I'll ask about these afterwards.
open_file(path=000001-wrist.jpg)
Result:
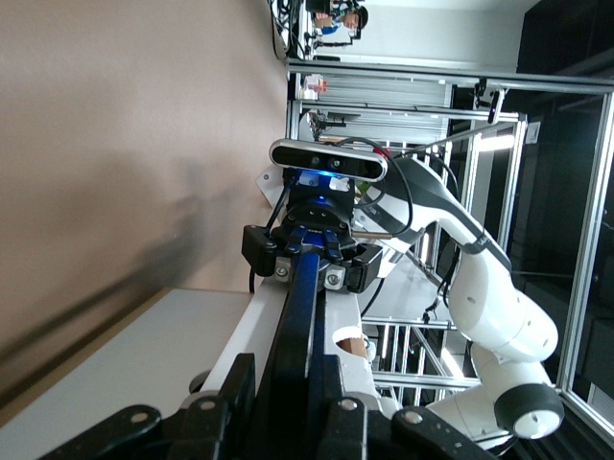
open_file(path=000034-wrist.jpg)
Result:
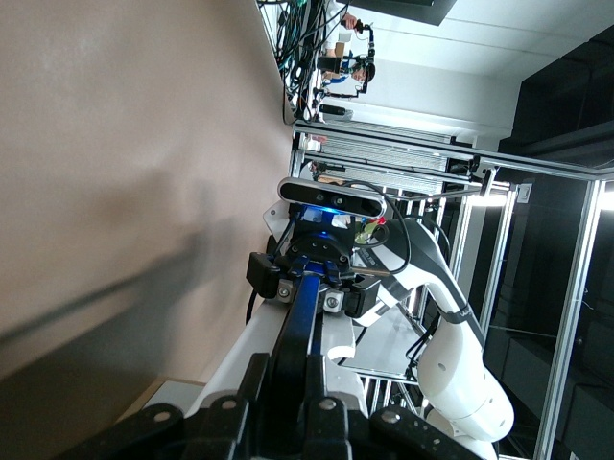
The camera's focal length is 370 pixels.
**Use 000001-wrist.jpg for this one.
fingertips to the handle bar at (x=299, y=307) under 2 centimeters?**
No.

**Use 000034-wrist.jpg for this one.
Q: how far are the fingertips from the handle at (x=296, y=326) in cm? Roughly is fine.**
About 2 centimeters.

